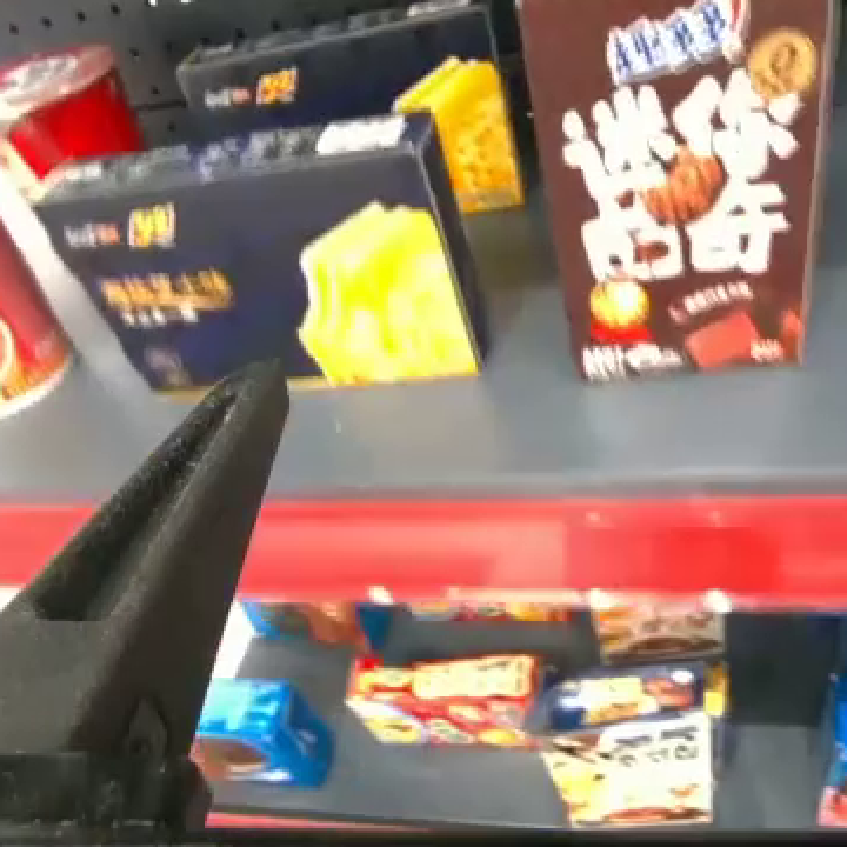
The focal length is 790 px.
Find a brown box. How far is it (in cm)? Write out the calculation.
Pixel: (678, 191)
Opposite edges: (549, 190), (817, 190)
Size in the image = 817 - 549 = 268 px
True size: about 8.8 cm
Depth = focal length * true size / size in the image = 790 * 8.8 / 268 = 25.9 cm
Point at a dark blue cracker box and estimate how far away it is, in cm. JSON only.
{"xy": [281, 259], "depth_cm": 30.2}
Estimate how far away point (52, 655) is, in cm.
7.4
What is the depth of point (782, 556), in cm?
27.7
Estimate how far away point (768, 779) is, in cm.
58.0
